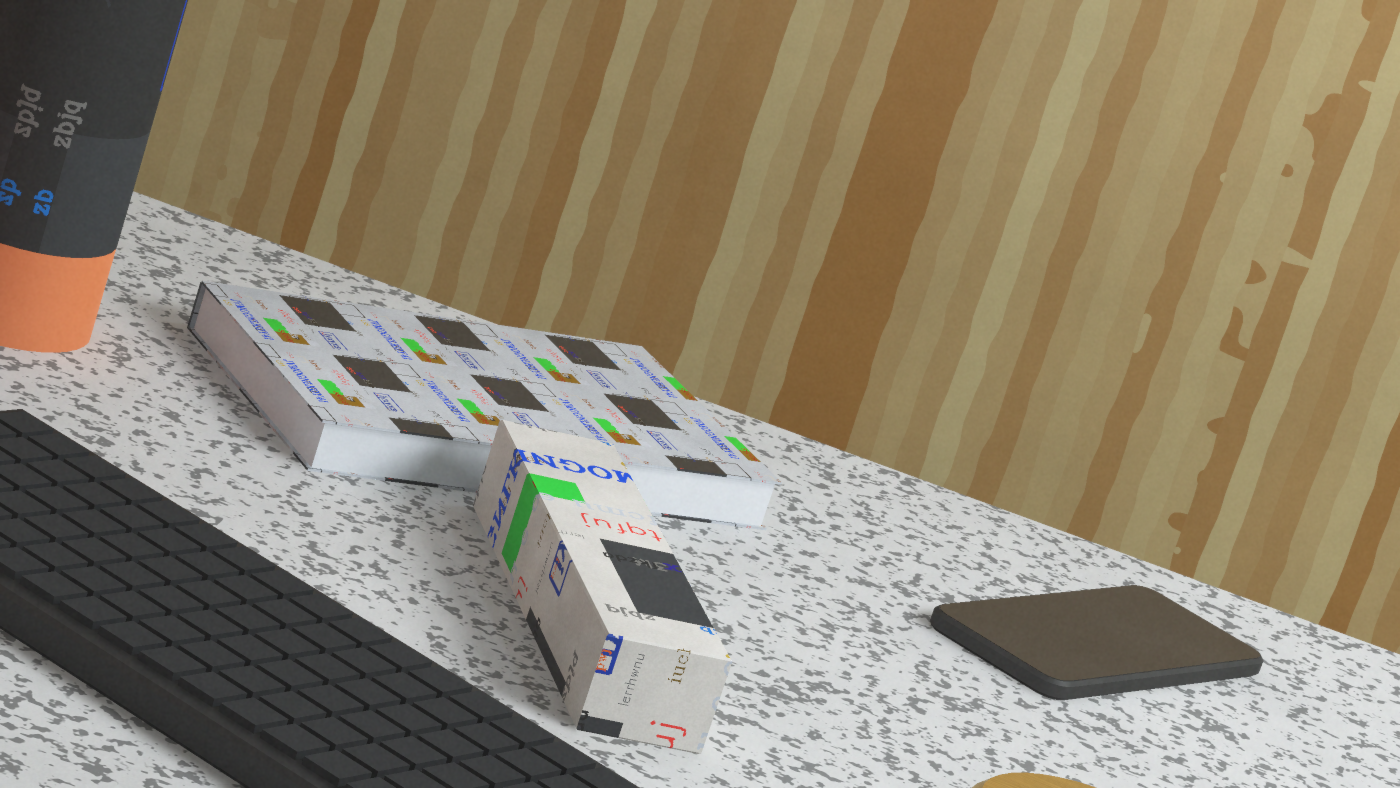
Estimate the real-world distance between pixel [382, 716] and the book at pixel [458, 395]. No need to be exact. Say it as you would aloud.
Thirty-four centimetres.
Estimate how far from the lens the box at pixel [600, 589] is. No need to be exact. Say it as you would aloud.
One hundred seventy-four centimetres.
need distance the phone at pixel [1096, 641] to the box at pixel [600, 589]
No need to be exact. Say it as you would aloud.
Twenty-eight centimetres.
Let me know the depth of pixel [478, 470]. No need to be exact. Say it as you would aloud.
One hundred ninety-one centimetres.
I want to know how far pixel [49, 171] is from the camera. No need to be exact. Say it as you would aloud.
One hundred eighty-eight centimetres.
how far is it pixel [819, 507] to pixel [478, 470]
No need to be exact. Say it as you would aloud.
Eighteen centimetres.
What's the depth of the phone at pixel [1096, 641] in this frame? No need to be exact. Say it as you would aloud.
One hundred ninety-five centimetres.
